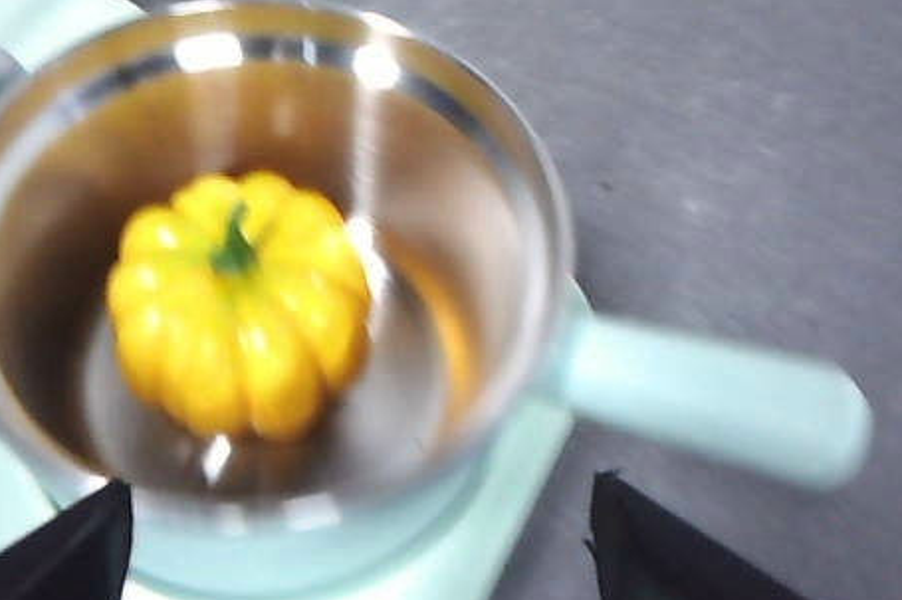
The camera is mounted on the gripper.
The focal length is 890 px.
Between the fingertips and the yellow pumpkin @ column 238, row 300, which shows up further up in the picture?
In the picture, the yellow pumpkin @ column 238, row 300 appears further up.
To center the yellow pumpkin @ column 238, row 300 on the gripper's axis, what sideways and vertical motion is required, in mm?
Move 34 millimeters left and 20 millimeters down.
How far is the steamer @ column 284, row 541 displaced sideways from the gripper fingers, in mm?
Just about 17 millimeters left.
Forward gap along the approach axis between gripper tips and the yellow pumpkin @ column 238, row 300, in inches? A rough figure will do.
About 5 inches, forward only.
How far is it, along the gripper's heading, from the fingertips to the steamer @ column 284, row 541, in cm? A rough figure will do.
Estimated 5 centimeters.
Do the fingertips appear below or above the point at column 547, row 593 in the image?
The fingertips appear above the point at column 547, row 593 in the image.
